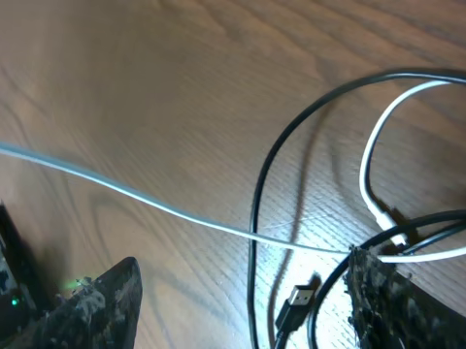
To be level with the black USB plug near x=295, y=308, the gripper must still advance 7.2 centimetres.
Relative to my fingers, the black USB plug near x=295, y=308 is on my right.
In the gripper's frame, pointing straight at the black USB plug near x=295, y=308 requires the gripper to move down.
